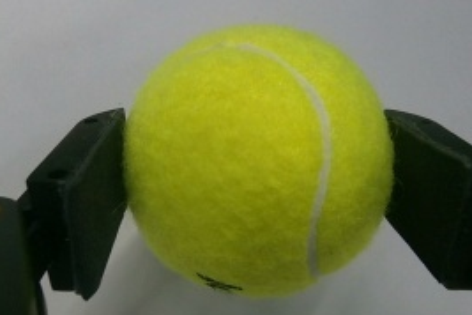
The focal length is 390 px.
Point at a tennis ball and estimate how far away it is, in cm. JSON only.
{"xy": [257, 144], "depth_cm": 7.9}
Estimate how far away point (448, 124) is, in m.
0.191
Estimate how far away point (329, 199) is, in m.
0.082
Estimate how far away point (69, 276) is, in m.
0.080
